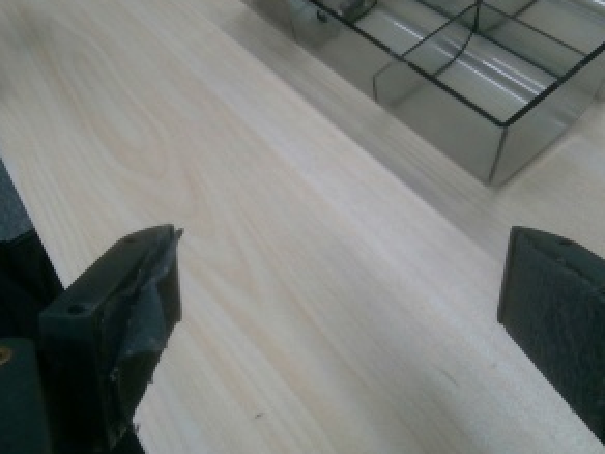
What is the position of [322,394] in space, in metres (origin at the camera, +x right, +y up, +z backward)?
(0.007, -0.057, -0.154)

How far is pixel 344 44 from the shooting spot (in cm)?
18.3

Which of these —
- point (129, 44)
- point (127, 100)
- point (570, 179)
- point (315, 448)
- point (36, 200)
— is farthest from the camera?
point (129, 44)

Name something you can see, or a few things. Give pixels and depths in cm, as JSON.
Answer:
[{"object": "box", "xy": [483, 57], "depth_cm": 20.6}]

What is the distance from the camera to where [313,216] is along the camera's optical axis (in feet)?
0.612

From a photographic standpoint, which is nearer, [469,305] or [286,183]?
[469,305]

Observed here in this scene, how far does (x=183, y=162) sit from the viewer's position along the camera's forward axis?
8.44 inches

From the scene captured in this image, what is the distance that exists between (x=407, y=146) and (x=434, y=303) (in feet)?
0.232

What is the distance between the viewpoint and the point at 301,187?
0.195 metres

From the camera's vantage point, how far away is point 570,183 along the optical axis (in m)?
0.173

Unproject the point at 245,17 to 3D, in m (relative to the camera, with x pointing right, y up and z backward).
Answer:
(-0.033, 0.121, -0.258)

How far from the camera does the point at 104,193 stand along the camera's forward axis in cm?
21.5

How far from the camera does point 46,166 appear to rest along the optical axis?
0.231 m

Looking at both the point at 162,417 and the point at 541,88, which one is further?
the point at 541,88

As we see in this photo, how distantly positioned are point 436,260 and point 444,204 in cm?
2.4

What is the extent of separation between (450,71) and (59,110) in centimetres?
21.0

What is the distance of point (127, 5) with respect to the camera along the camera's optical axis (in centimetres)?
28.7

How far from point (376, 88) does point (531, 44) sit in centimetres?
7.9
